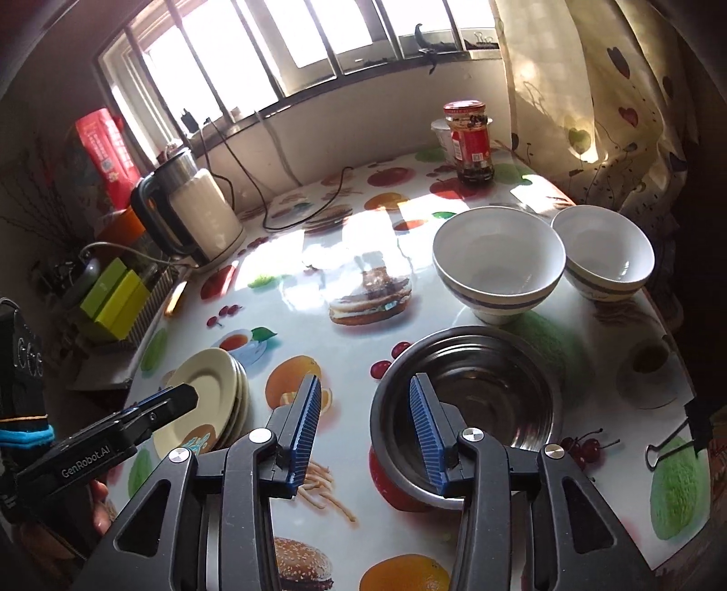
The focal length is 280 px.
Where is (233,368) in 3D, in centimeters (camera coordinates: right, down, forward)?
(-12.9, 5.8, 25.3)

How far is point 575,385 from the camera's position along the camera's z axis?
169 millimetres

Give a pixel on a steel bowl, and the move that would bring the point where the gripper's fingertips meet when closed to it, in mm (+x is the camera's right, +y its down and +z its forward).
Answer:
[473,400], offset (82, 33, 64)

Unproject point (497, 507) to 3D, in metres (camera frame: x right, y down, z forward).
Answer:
(0.031, 0.045, 0.047)

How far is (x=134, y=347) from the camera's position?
1.388 feet

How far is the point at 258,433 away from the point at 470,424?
0.162m

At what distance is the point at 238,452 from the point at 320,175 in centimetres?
65.4

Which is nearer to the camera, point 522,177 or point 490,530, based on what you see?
point 490,530

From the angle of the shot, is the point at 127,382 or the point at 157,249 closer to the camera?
the point at 127,382

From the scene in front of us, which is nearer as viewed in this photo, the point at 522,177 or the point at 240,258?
the point at 522,177

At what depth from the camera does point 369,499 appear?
17.3 centimetres

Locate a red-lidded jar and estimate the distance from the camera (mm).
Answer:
(470,141), 335 mm

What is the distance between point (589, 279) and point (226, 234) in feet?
1.845

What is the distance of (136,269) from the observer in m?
0.514

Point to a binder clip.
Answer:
[699, 426]

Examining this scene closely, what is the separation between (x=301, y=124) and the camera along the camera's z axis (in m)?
0.516

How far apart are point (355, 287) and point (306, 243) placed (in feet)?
0.490

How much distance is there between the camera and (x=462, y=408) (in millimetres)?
193

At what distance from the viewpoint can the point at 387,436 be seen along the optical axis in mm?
170

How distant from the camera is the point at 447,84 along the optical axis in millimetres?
436
